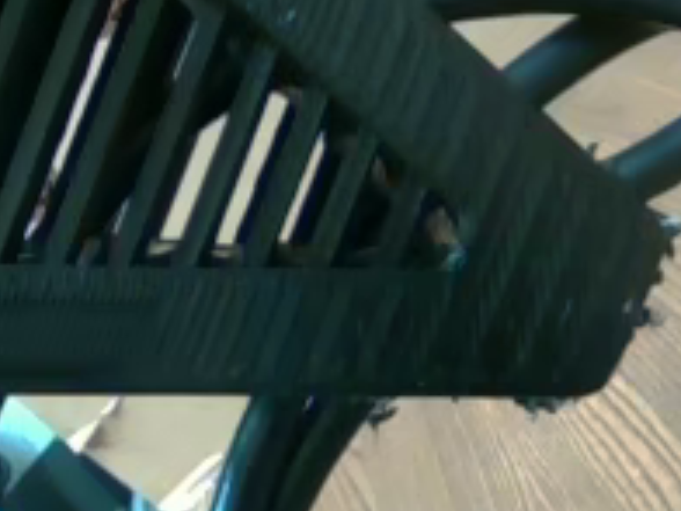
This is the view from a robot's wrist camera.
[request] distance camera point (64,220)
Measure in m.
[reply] 0.087 m
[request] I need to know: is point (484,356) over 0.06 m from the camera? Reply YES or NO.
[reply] YES
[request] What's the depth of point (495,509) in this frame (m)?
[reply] 0.578 m
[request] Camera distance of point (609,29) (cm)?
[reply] 9.8 cm
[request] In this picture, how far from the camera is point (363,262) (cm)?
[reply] 8.9 cm
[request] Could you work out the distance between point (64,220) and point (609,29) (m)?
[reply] 0.048 m
